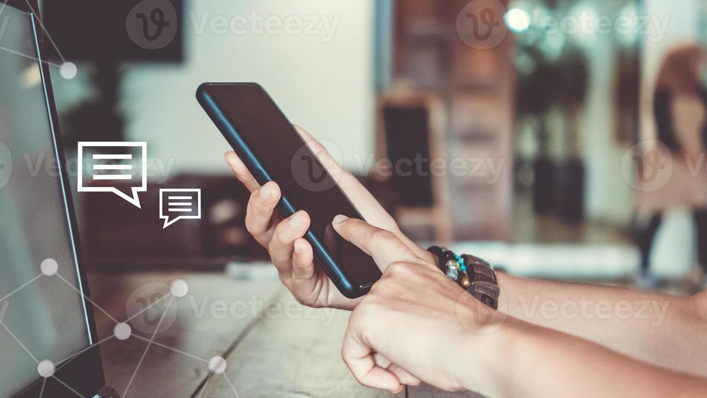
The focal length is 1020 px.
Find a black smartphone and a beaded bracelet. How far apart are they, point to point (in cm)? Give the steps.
Black smartphone: at (292, 176), depth ≈ 60.6 cm
Beaded bracelet: at (469, 275), depth ≈ 64.7 cm
Offset in the image plane ≈ 12.9 cm
Depth offset = 64.7 − 60.6 = 4.1 cm
Distance = √(offset in the image plane² + depth offset²) = √(12.9² + 4.1²) = 13.5 cm
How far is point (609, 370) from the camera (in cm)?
43.1
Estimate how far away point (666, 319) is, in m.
0.645
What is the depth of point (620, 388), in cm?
42.7
